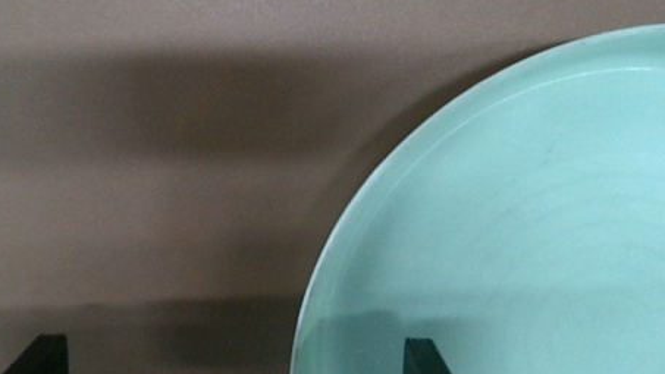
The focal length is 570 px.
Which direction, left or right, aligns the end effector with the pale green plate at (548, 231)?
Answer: right
